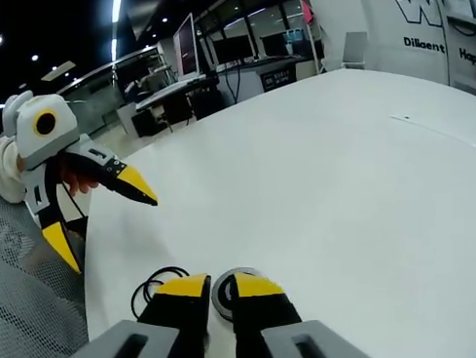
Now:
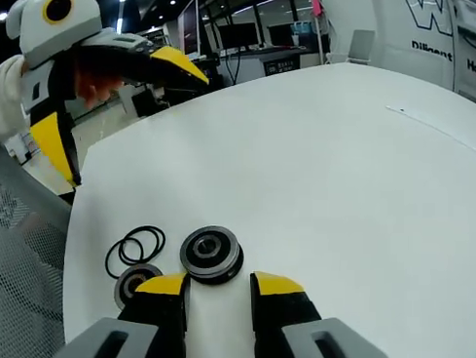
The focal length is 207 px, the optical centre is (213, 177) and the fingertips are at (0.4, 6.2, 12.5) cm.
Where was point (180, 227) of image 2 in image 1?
[198, 262]
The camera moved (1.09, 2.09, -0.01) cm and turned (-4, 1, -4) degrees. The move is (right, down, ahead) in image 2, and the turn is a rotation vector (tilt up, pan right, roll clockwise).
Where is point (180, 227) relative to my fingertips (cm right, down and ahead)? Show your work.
In image 1: (198, 262)
Lens distortion: too large to triangulate
Depth by eye ≈ 18.2 cm
Right of the camera ≈ -3.0 cm
Down from the camera ≈ 4.6 cm
Offset = (right, down, depth) - fingertips = (-3.0, 4.6, 18.2) - (0.4, 6.2, 12.5) = (-3.4, -1.6, 5.7) cm
Would closing now pinch that exact spot? no
